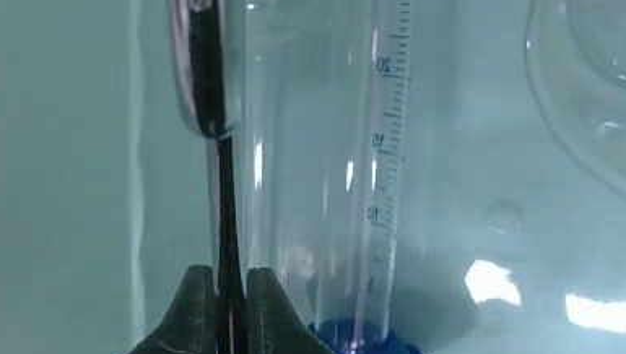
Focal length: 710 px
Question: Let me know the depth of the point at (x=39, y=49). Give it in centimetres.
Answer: about 14.8 centimetres

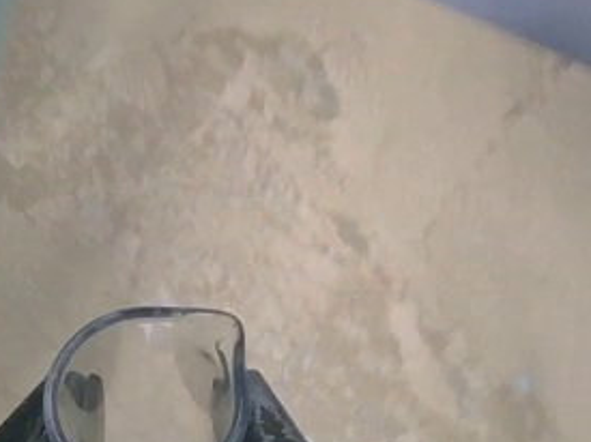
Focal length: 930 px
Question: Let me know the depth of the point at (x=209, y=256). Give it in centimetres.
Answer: about 35.5 centimetres

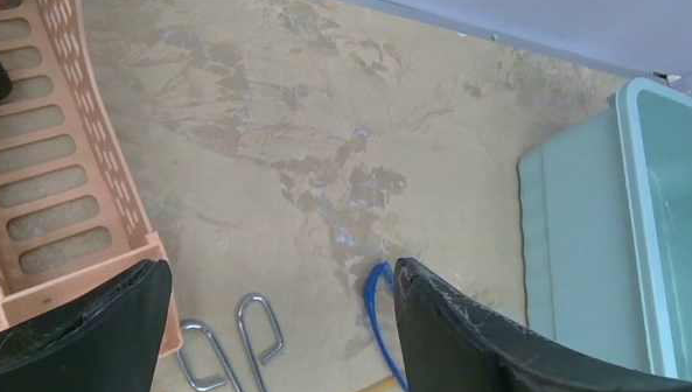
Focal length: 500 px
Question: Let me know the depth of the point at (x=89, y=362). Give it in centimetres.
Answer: about 8.9 centimetres

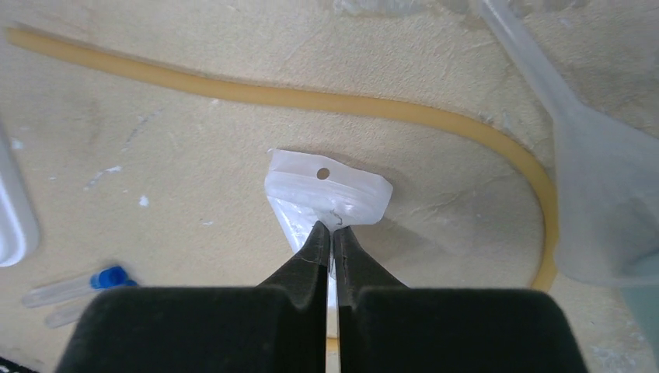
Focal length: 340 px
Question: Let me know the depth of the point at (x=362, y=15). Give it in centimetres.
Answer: about 12.7 centimetres

